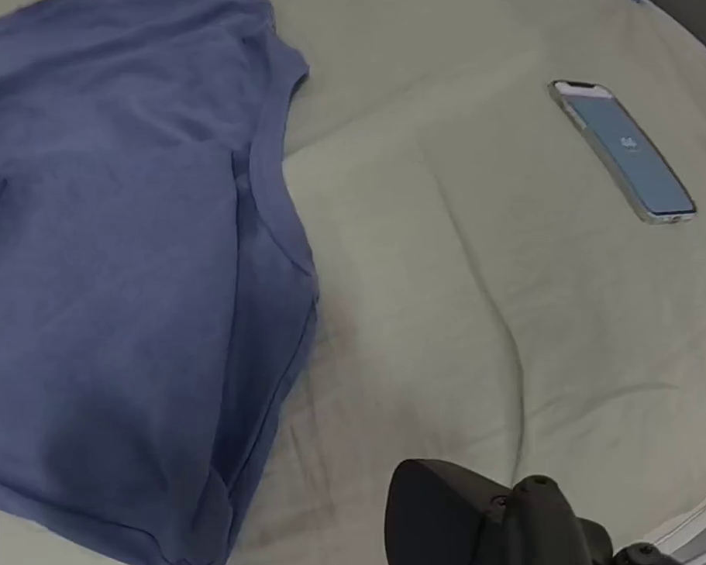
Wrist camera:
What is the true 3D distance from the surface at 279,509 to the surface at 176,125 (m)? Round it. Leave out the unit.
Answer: 0.21
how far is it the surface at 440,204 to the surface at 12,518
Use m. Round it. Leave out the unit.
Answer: 0.25
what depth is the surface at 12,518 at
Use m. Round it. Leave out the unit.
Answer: 0.13
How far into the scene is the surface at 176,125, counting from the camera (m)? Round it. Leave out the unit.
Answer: 0.24
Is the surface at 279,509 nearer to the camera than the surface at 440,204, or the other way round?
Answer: surface at 279,509
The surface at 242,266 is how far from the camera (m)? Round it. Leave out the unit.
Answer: 0.19
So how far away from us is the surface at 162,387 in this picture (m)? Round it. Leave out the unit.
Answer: 0.15
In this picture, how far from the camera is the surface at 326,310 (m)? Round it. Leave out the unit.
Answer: 0.19
